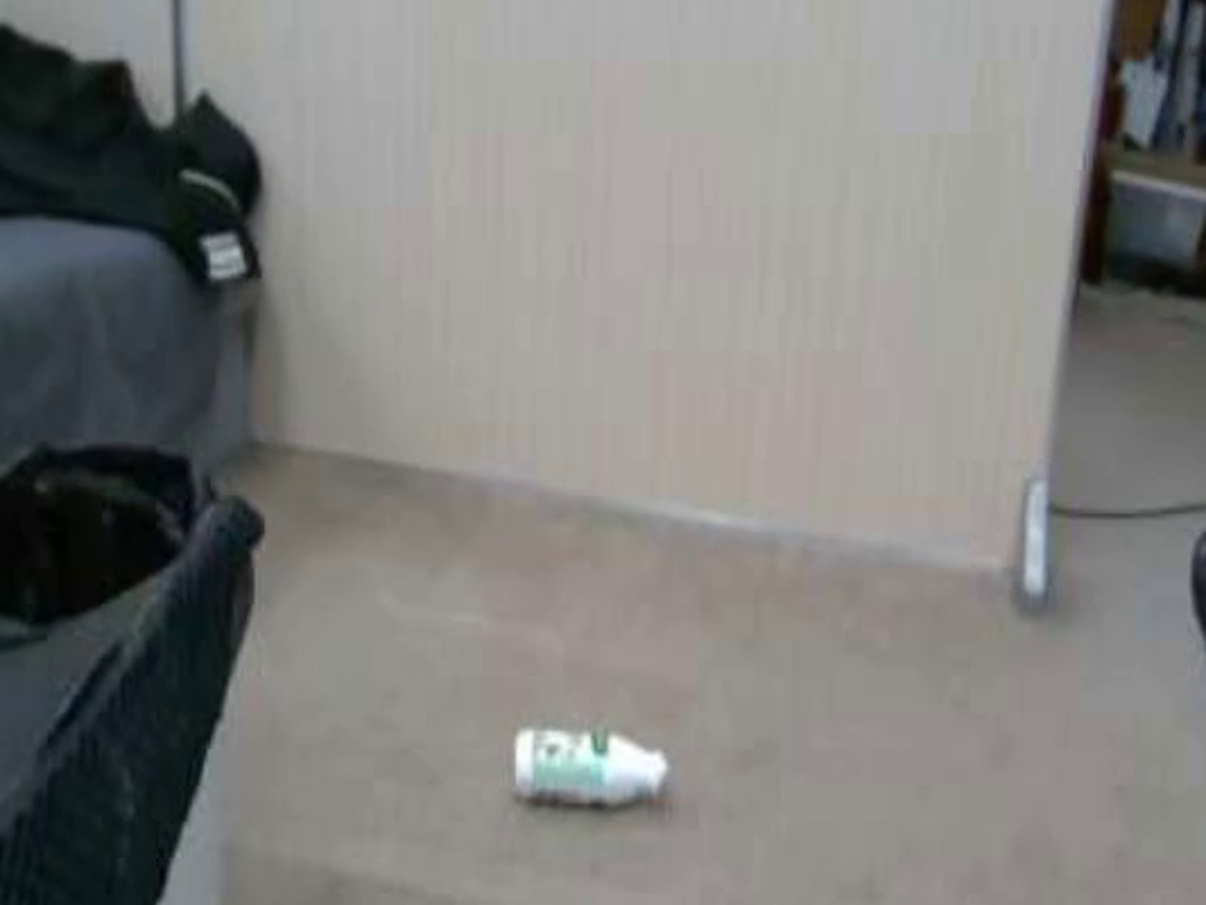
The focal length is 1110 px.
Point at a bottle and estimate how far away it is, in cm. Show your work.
Position in the image: (589, 770)
Edge pixels: (513, 764), (667, 771)
Size in the image = sqrt((667 - 513)**2 + (771 - 764)**2) = 154 px
Real size ~ 13.8 cm
Distance = focal length * real size / size in the image = 1110 * 13.8 / 154 = 99.5 cm
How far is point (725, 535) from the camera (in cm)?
161.9
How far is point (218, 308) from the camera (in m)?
1.535
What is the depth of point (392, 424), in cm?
169.8
